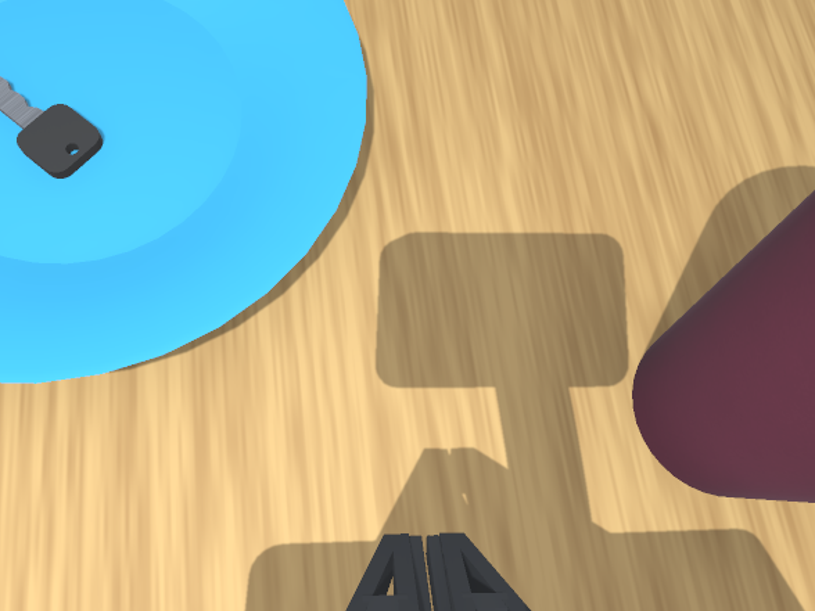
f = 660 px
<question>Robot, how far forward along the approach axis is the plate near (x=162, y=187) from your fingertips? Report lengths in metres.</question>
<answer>0.129 m.</answer>
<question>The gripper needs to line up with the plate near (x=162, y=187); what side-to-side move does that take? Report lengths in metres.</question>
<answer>Left by 0.070 m.</answer>
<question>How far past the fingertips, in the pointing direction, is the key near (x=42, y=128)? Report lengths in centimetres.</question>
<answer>13.7 cm.</answer>
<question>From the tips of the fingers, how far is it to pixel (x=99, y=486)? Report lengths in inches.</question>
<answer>4.5 in.</answer>
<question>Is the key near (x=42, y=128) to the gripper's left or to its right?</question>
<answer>Left.</answer>
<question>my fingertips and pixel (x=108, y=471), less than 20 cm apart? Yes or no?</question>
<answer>Yes.</answer>
